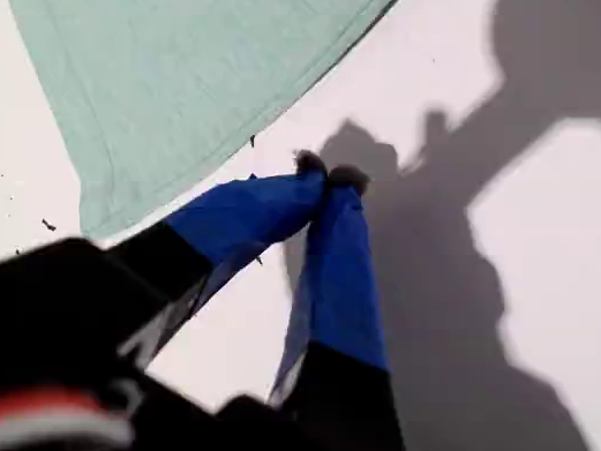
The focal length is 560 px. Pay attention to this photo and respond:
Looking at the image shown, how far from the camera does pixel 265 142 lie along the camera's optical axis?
208mm

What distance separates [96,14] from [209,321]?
143 mm

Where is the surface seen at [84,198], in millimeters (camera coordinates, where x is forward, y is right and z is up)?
(274, -103, 13)

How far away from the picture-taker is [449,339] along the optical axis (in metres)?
0.178

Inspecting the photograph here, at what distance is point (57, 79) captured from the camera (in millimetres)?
273

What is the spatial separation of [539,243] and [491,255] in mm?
14

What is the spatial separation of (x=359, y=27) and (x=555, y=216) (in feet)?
0.274

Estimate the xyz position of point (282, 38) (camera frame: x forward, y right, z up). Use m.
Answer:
(0.197, -0.006, 0.065)

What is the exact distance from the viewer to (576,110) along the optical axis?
147 mm

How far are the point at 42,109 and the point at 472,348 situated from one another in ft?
0.765

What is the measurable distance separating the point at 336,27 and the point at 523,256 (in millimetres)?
94

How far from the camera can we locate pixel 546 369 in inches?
6.39

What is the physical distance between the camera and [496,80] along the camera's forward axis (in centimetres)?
15.7

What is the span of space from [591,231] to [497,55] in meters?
0.054

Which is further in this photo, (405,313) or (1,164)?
(1,164)

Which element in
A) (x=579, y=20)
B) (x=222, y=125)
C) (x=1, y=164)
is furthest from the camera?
(x=1, y=164)

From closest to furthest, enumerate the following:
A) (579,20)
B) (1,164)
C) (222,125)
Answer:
(579,20) → (222,125) → (1,164)

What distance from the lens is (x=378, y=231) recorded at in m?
0.186

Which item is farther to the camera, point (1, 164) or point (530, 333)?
point (1, 164)

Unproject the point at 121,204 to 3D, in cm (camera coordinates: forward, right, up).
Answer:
(25.9, -8.1, 0.9)

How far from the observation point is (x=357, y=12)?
0.179 m

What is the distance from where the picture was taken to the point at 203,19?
0.709 ft

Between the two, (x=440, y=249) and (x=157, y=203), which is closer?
(x=440, y=249)
